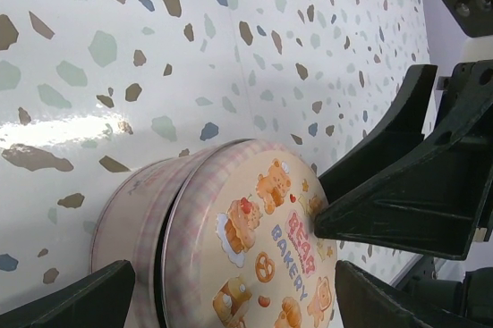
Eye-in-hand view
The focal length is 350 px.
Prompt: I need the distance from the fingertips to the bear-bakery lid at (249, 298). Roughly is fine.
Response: roughly 2 centimeters

